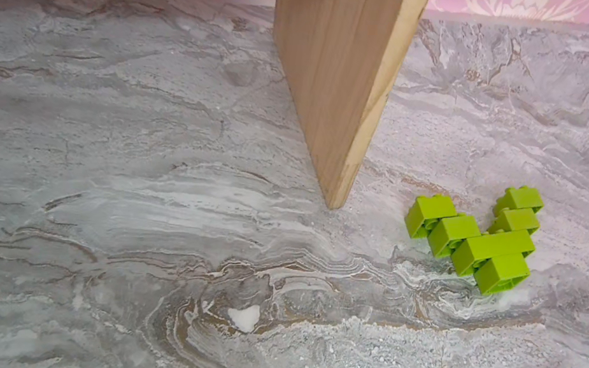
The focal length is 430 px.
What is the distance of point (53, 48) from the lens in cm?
41.3

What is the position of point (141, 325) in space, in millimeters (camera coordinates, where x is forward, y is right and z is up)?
(294, -95, -87)

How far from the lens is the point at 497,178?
411mm

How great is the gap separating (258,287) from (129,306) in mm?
82

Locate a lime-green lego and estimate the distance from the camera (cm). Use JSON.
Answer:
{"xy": [477, 242], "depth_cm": 32.5}

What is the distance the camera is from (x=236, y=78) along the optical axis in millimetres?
429

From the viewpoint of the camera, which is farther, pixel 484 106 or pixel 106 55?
pixel 484 106

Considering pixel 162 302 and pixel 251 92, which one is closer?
pixel 162 302

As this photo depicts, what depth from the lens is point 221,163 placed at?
0.373 m

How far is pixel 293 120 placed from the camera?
412 mm

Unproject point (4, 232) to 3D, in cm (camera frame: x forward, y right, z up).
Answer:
(32.0, -18.1, -3.3)

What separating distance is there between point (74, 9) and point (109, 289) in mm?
255

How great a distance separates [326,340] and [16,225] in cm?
21.5

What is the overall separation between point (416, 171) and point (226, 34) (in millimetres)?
223

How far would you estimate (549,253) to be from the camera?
369mm

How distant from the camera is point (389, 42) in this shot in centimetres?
23.3

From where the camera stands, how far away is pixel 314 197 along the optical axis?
36.8 cm
